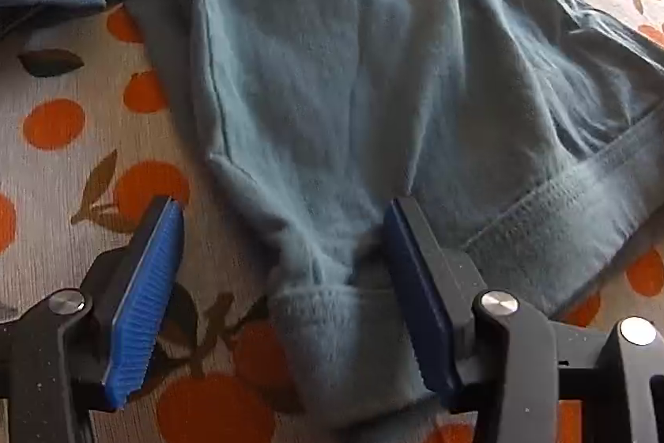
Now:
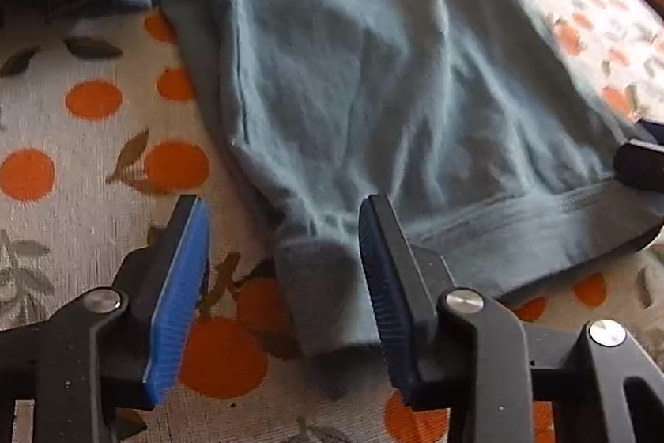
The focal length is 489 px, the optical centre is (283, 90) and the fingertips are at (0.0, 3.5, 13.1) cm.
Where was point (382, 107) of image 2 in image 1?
[387, 89]
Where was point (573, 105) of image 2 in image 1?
[608, 54]
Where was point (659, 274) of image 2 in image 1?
out of view
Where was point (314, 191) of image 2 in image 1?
[313, 212]
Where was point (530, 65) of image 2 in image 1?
[555, 13]
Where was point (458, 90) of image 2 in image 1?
[473, 53]
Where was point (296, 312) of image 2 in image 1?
[302, 367]
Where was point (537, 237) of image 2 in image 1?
[582, 222]
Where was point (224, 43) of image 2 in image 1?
[193, 35]
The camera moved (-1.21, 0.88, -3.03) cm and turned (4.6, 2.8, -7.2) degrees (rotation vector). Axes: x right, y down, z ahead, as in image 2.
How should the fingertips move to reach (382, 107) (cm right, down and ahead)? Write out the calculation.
Match in image 1: (387, 89)
Lens distortion: small
Corrected for the turn = (387, 89) rotated by (-4.6, -2.8, 7.2) degrees = (360, 140)
Parallax in y = 140 − 107 = 33 px
Pixels from centre = 140 − 90 = 50 px
Depth = (focal length × move down − pixels from centre × move ahead) ÷ parallax = (489 × 0.88 − 50 × (-3.03)) ÷ 33 = (430.32 − (-151.5)) ÷ 33 = 581.82 ÷ 33 = 17.6 cm
Right of the camera = (x − centre x) × depth ÷ focal length = (382 − 283) × 17.6 ÷ 489 = 3.6 cm
Down from the camera = (y − centre y) × depth ÷ focal length = (107 − 90) × 17.6 ÷ 489 = 0.6 cm
From the fingertips = (right, down, depth) − fingertips = (3.6, 0.6, 17.6) − (0.0, 3.5, 13.1) = (3.6, -2.9, 4.5) cm
Between the fingers? no
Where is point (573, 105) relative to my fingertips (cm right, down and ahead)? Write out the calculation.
Match in image 1: (608, 54)
Lens distortion: significant, but it mostly cancels in the depth
Corrected for the turn = (608, 54) rotated by (-4.6, -2.8, 7.2) degrees = (574, 132)
Parallax in y = 132 − 105 = 27 px
Pixels from centre = 132 − 90 = 42 px
Depth = (focal length × move down − pixels from centre × move ahead) ÷ parallax = (489 × 0.88 − 42 × (-3.03)) ÷ 27 = (430.32 − (-127.26)) ÷ 27 = 557.58 ÷ 27 = 20.7 cm
Right of the camera ≈ 14.1 cm
Down from the camera ≈ 0.7 cm
From the fingertips = (right, down, depth) − fingertips = (14.1, 0.7, 20.7) − (0.0, 3.5, 13.1) = (14.1, -2.8, 7.6) cm
Between the fingers? no
